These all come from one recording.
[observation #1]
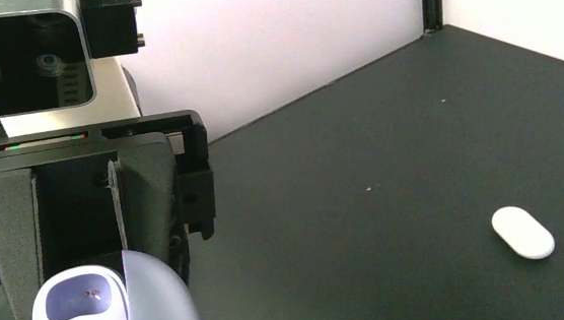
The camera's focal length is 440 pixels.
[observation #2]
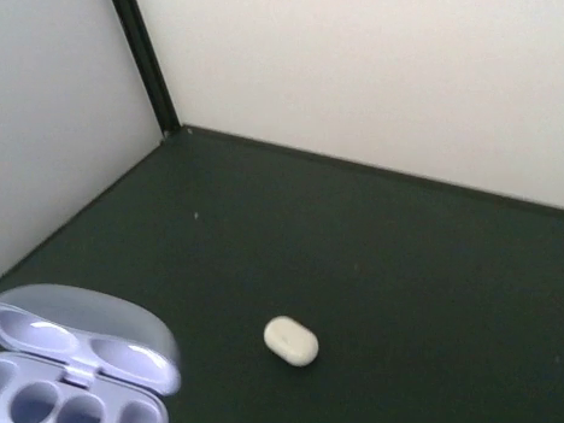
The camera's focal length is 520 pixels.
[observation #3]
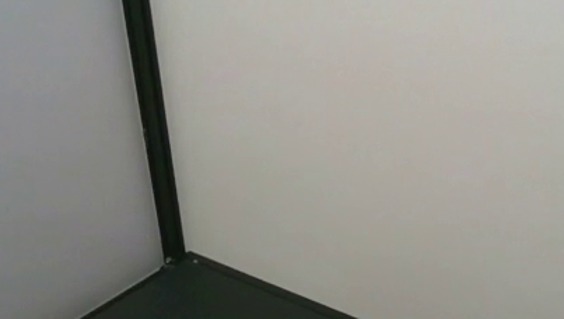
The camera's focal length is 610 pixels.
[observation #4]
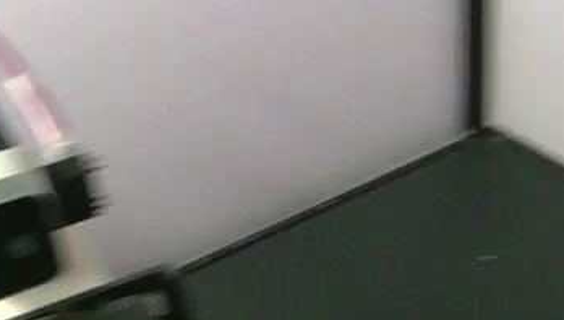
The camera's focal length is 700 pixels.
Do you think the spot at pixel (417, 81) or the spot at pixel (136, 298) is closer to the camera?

The spot at pixel (136, 298).

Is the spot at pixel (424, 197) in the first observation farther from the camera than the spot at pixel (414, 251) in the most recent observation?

No.

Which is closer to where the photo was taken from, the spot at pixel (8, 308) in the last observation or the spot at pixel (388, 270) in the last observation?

The spot at pixel (8, 308) in the last observation.

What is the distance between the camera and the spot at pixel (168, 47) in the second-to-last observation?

~91.9 centimeters.

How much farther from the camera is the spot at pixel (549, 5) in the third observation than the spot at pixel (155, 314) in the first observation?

46.8 centimeters.

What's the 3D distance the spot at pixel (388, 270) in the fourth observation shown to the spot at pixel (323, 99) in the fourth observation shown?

~25.1 centimeters.

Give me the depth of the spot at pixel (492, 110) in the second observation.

~66.3 centimeters.

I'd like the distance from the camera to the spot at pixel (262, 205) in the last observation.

~97.9 centimeters.

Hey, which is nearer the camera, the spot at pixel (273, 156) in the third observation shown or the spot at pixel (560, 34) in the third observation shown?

The spot at pixel (560, 34) in the third observation shown.

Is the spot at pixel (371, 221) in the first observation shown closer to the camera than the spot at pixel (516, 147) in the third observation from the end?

Yes.

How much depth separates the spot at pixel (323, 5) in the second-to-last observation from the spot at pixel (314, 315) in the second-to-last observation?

~13.0 centimeters.

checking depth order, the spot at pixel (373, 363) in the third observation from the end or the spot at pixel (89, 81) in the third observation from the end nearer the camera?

The spot at pixel (373, 363) in the third observation from the end.

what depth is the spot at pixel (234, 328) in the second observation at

~63.0 centimeters.

